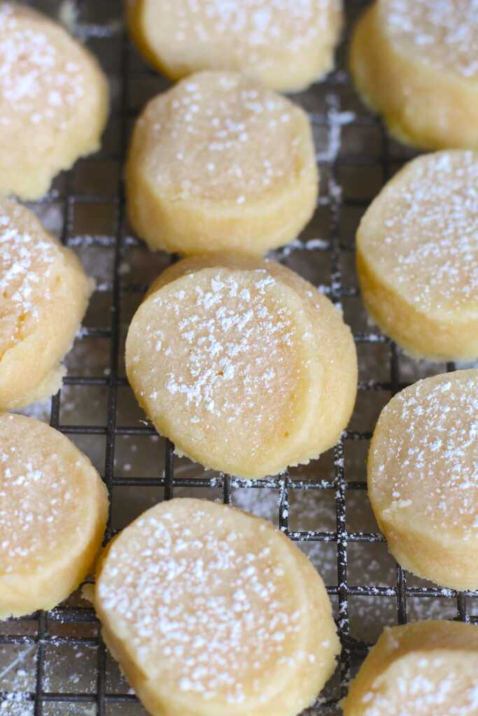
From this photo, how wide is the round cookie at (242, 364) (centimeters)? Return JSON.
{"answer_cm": 4}
